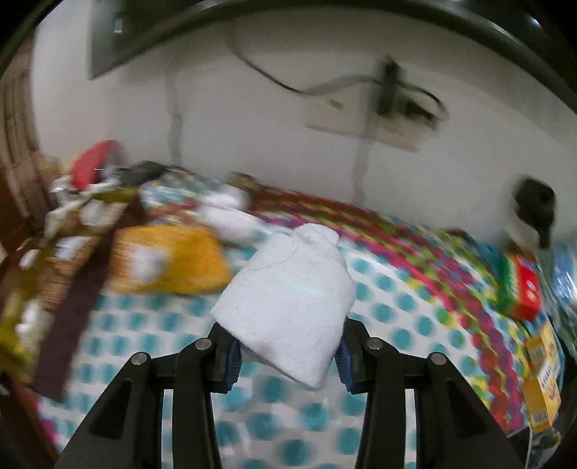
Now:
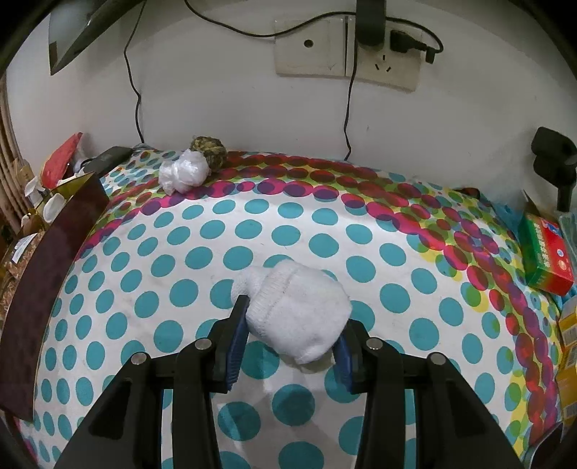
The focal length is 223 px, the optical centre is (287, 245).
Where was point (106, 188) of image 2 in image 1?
[142, 200]
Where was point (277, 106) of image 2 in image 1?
[303, 153]
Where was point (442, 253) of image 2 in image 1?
[423, 283]
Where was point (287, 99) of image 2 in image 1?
[311, 147]
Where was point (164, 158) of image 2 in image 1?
[199, 182]
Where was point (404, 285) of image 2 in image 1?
[390, 304]
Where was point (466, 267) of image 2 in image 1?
[441, 295]
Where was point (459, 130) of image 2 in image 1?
[451, 181]
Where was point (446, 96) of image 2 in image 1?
[442, 153]
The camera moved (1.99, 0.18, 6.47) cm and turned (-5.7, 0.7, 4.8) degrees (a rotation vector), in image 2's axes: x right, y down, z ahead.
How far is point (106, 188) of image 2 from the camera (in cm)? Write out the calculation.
In image 1: (142, 200)
Lens distortion: too large to triangulate
Estimated depth ≈ 28.3 cm
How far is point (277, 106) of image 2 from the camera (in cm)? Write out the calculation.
In image 1: (303, 153)
Lens distortion: too large to triangulate
Estimated depth ≈ 25.4 cm
